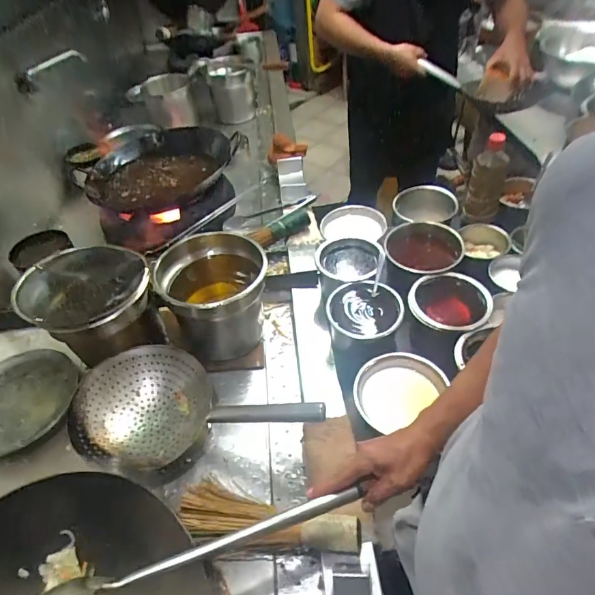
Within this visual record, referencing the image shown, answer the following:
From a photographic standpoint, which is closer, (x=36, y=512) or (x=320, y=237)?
(x=36, y=512)

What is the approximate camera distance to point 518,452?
26.4 cm

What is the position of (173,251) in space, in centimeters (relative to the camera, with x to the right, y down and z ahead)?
(-27.1, -10.1, 90.3)

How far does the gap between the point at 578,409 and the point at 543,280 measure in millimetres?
86

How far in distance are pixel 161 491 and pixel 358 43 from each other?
5.565 ft

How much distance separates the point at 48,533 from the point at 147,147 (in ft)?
3.934

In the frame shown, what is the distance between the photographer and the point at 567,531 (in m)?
0.224

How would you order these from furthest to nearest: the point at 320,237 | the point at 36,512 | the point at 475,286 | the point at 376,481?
the point at 320,237 > the point at 475,286 > the point at 36,512 > the point at 376,481

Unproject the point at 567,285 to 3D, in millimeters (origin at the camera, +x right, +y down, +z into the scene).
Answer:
(159, -7, 244)

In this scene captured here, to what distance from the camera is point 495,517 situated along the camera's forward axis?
0.281 meters

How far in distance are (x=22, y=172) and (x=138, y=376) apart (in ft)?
2.836

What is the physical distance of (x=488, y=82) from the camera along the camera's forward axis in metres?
1.129

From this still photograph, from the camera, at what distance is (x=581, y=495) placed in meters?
0.216

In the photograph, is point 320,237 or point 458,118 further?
point 458,118

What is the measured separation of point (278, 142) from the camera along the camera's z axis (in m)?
1.426

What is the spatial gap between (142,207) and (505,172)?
0.964 metres

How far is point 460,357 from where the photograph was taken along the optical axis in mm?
772

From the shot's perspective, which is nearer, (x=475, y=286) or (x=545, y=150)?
(x=475, y=286)

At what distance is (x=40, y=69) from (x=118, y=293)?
87.8 centimetres

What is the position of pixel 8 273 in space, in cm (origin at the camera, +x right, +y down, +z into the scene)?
(-78.8, -6.6, 112.7)

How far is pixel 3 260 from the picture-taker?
3.648ft

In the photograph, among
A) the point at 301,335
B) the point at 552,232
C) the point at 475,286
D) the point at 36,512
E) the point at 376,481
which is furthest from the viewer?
the point at 301,335

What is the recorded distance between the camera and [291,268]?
1.118 meters
